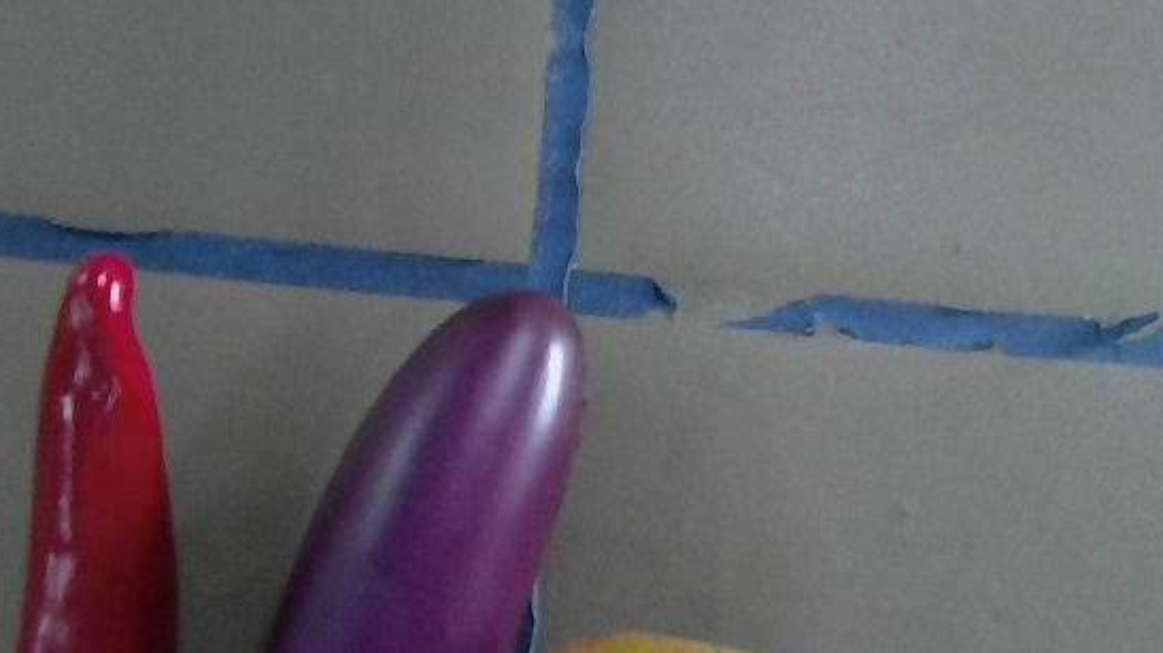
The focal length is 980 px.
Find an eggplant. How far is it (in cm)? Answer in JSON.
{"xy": [405, 603], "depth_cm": 16.5}
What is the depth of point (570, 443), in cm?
18.5
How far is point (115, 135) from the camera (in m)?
0.22
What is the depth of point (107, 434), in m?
0.18
